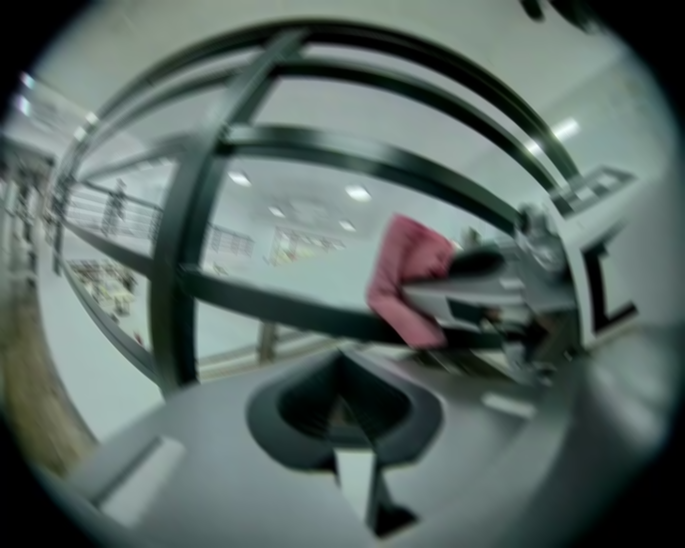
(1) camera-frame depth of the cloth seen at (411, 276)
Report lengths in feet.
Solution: About 0.4 ft
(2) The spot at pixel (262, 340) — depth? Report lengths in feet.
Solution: About 4.6 ft
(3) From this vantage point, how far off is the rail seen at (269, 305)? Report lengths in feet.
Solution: About 0.5 ft
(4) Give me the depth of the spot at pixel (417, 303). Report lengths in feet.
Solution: About 0.4 ft
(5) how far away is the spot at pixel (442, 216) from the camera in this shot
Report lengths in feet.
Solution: About 8.1 ft
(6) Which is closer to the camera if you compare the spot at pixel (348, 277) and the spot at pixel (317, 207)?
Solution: The spot at pixel (348, 277)
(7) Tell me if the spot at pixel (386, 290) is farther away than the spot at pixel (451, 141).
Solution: No
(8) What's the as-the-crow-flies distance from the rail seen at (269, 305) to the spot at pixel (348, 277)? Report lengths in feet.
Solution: About 4.5 ft
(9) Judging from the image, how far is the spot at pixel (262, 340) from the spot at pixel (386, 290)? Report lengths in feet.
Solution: About 5.3 ft
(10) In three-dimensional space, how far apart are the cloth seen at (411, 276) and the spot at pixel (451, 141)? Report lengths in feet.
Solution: About 9.2 ft
